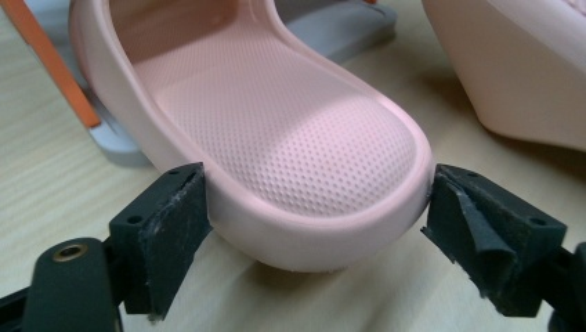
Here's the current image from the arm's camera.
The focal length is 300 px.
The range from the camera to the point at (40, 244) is 12.5 centimeters.
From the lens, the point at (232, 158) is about 10.0 centimeters away.
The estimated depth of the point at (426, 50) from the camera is 22.8 centimeters.
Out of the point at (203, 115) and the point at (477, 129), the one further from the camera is the point at (477, 129).
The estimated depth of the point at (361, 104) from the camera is 11.5 centimeters.
